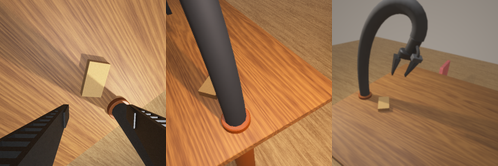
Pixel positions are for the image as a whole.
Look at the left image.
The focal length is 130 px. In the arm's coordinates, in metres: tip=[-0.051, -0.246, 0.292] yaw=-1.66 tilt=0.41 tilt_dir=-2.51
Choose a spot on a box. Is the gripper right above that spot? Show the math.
Box: at (95, 78)
Spot straight below the gripper: (68, 58)
Gap right in the picture ≈ 0.073 m
Gap up in the picture ≈ -0.064 m
Picture right, in the arm's axes = (cos(yaw), sin(yaw)) = (cos(-1.66), sin(-1.66)) = (-0.089, -0.996)
Picture up, in the arm's axes = (-sin(yaw), cos(yaw)) = (0.996, -0.089)
Move = gap right * picture right + gap up * picture up = 0.073 * (-0.089, -0.996) + (-0.064) * (0.996, -0.089) = (-0.070, -0.067) m
New position = tip + move = (-0.051, -0.246) + (-0.070, -0.067) = (-0.121, -0.313) m
Length of the move = sqrt((-0.070)^2 + (-0.067)^2) = 0.097 m
Lined up (within 0.02 m)? 0.097 >= 0.02, so no
